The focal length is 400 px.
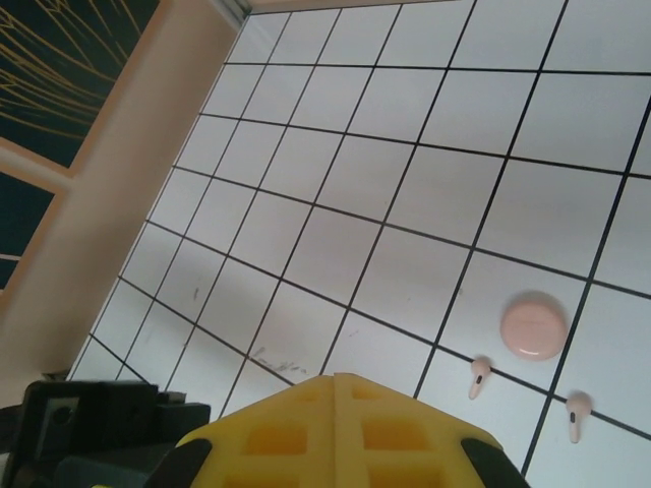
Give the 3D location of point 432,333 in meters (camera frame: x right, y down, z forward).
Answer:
(0.102, 0.081, 0.381)

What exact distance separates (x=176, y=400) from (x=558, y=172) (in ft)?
1.220

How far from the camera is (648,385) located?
29.5 centimetres

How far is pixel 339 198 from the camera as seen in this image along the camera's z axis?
0.484 meters

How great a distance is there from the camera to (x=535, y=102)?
1.324 feet

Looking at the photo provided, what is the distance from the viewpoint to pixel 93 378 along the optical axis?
0.597 meters

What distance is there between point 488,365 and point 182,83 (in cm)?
66.2

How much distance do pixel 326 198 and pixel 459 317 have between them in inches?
8.38

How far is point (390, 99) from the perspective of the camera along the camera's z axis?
19.43 inches

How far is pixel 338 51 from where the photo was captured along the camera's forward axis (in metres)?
0.564

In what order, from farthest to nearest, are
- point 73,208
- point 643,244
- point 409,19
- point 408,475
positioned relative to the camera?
point 73,208, point 409,19, point 643,244, point 408,475

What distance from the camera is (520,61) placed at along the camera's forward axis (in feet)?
1.396

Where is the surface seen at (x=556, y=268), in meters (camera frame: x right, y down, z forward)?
(0.202, 0.018, 0.348)

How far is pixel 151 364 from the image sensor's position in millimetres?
548

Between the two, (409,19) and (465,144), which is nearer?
(465,144)

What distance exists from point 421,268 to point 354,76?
11.25 inches

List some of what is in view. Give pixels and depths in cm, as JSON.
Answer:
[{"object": "round pink case", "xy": [533, 325], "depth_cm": 32.5}]

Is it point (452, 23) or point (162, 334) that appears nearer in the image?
point (452, 23)
